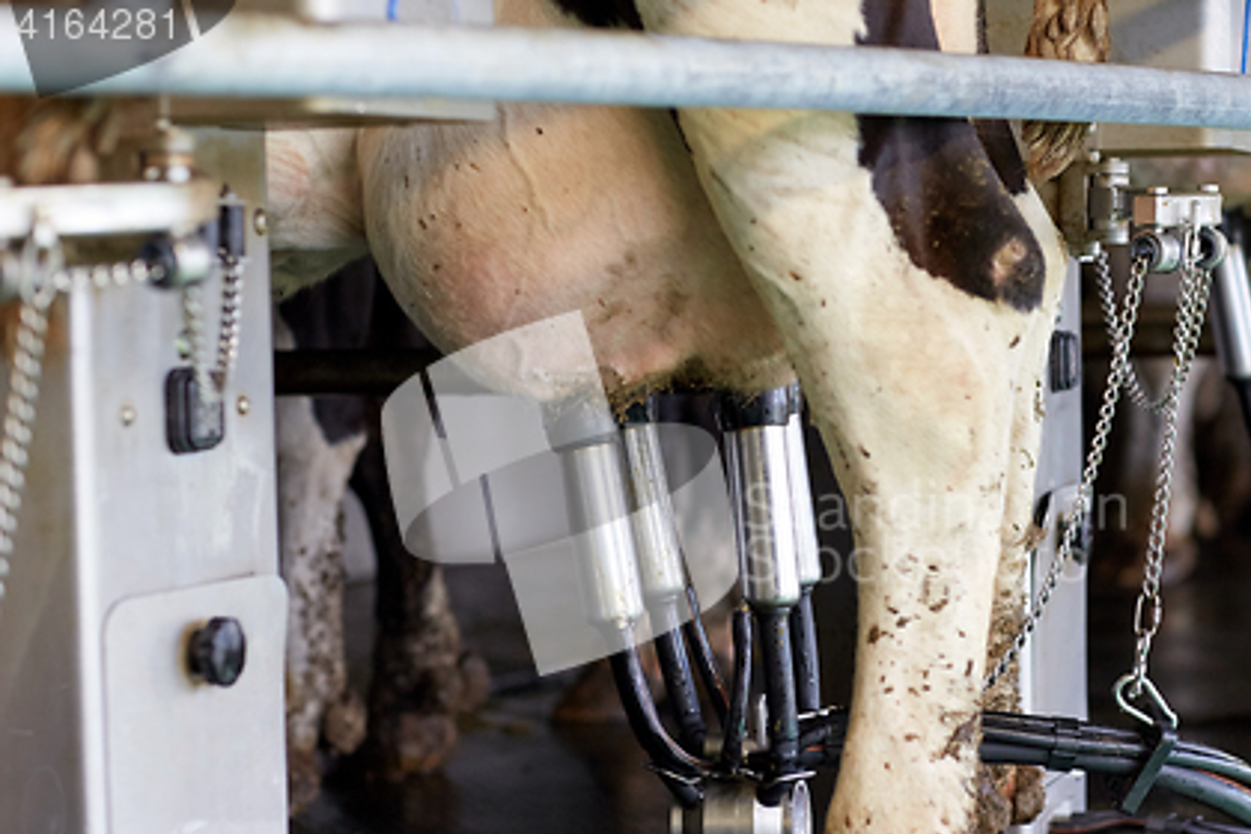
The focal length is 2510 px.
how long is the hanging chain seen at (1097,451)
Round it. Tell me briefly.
0.4 m end to end.
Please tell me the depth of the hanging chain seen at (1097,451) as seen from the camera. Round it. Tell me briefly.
Roughly 1.8 m from the viewpoint.
